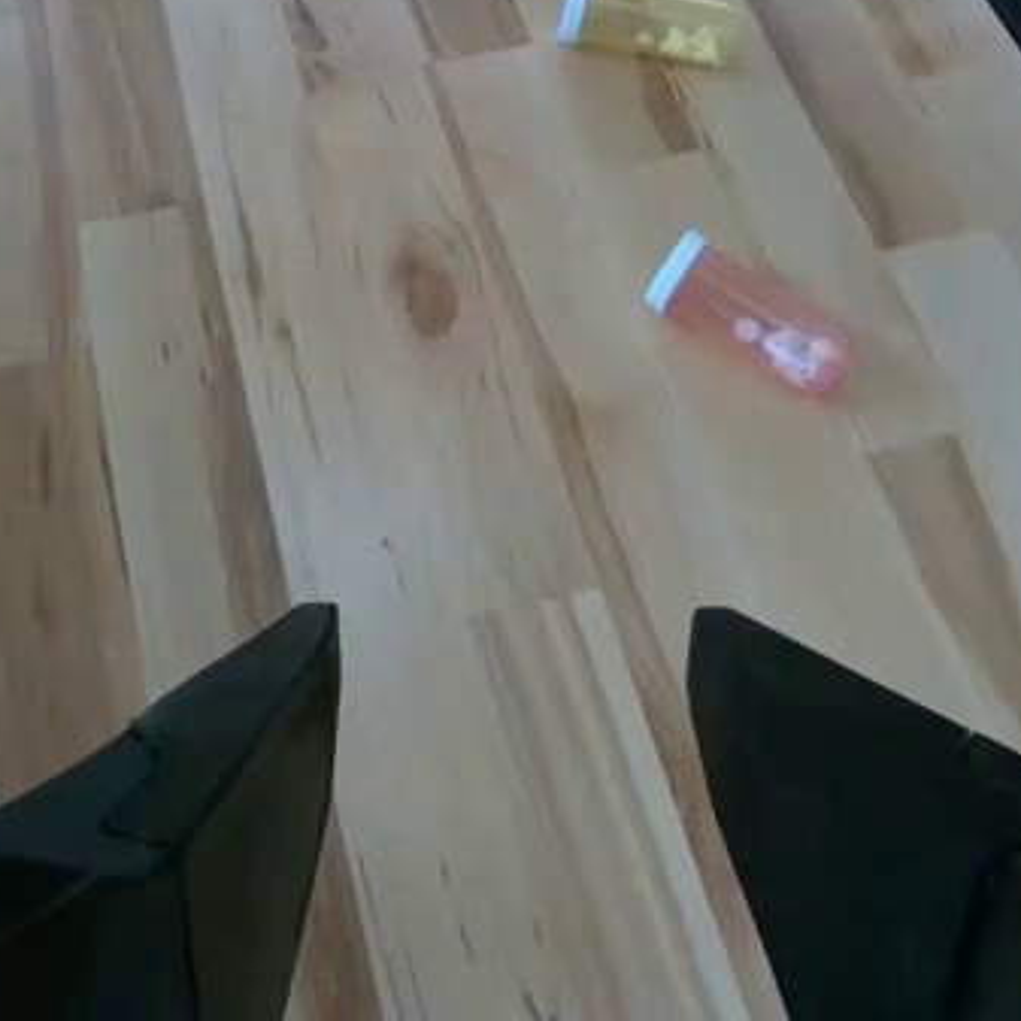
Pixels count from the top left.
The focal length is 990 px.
[request] If you crop this photo a little at a time from the top edge, which of the yellow bottle at pixel (634, 19) or the pink bottle at pixel (722, 298) gets cut off first?
[reply] the yellow bottle
[request] If a printer prints this photo starting from its top edge, which of the yellow bottle at pixel (634, 19) or the pink bottle at pixel (722, 298) gets printed first?
[reply] the yellow bottle
